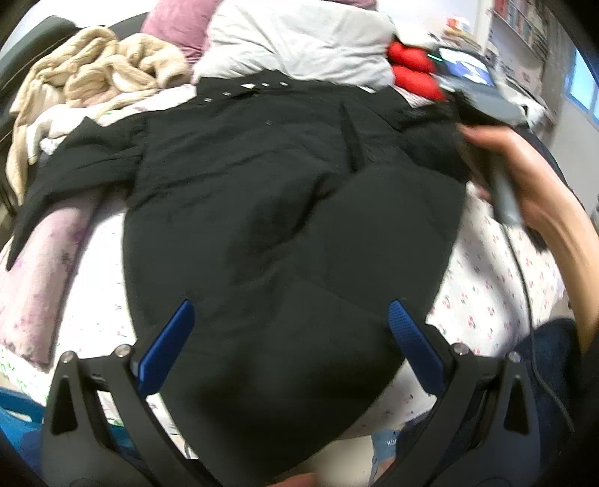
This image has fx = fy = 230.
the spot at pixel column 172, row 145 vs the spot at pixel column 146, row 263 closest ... The spot at pixel column 146, row 263.
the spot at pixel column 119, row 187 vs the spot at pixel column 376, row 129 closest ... The spot at pixel column 119, row 187.
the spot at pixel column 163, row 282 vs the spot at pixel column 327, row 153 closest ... The spot at pixel column 163, row 282.
